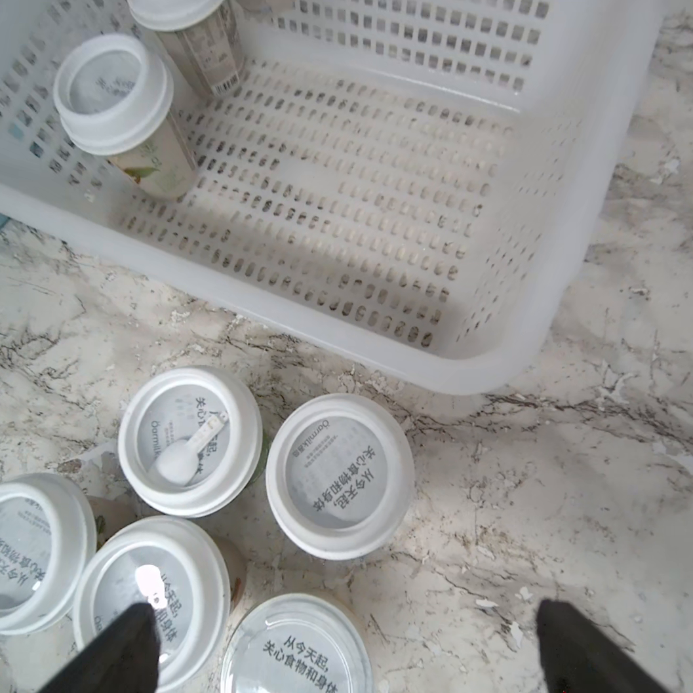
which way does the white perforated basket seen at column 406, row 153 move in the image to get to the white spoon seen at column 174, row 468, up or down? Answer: Down.
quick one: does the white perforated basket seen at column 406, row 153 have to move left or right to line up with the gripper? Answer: Left.
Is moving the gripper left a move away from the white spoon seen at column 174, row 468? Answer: No.
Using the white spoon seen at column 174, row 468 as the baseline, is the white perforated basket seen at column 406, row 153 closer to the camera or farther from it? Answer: Farther.
